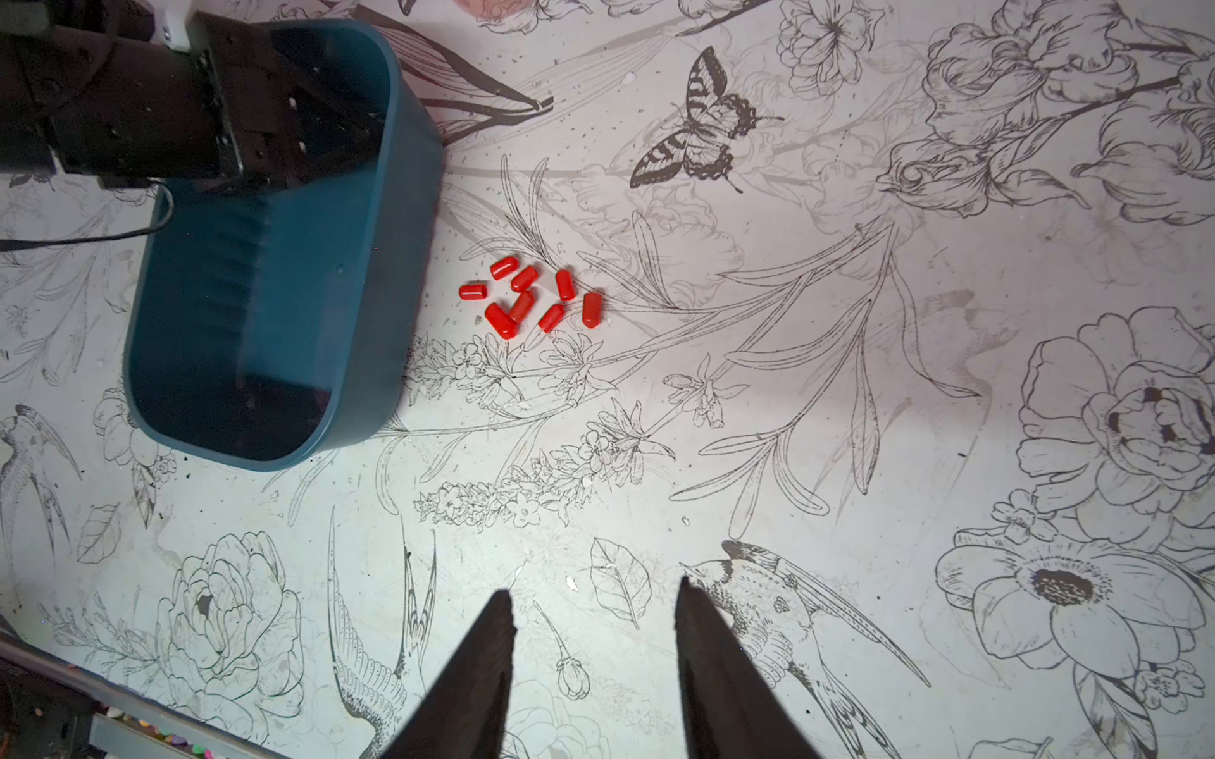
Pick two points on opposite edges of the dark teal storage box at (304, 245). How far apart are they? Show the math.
Real size ~ 17.2 cm
Opposite edges: (174, 218), (424, 270)
Size in pixels = sqrt((424 - 174)**2 + (270 - 218)**2) = 255 px
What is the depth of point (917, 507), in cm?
21.5
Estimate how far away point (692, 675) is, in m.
0.08
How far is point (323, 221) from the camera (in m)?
0.32
